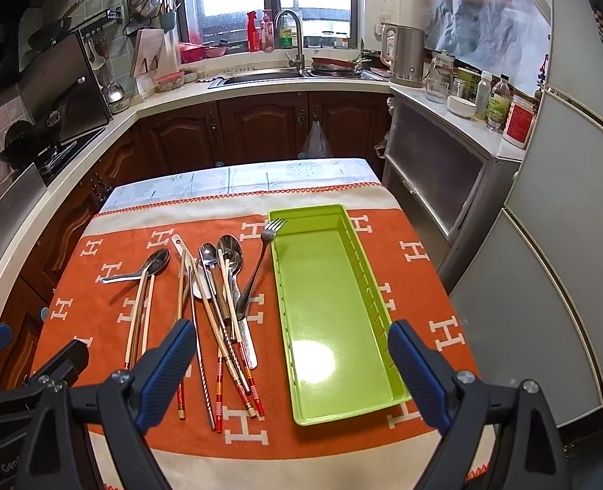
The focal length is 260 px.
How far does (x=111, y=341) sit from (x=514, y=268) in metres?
0.817

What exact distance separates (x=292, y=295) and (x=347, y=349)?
0.102m

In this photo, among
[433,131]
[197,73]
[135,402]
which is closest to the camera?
[135,402]

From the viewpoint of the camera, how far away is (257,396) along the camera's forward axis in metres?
0.244

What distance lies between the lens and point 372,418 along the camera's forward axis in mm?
227

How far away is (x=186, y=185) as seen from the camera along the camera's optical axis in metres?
0.546

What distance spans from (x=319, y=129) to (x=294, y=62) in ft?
1.683

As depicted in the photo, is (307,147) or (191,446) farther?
(307,147)

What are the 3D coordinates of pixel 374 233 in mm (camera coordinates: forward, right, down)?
(425, 122, -19)

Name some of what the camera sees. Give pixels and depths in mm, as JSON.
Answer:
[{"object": "small table", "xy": [326, 169], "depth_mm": 583}, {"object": "empty tray", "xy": [330, 310], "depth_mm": 325}]

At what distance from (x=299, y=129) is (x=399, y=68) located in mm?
549

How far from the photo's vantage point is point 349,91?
0.935m

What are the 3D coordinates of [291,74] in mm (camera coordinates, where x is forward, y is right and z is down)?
(1081, -43, -830)

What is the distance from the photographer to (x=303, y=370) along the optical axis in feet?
0.885

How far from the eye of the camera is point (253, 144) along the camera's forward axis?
104.6 cm

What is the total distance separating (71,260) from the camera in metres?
0.380

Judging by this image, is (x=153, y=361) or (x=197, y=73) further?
(x=197, y=73)

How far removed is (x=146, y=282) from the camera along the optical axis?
0.349 meters
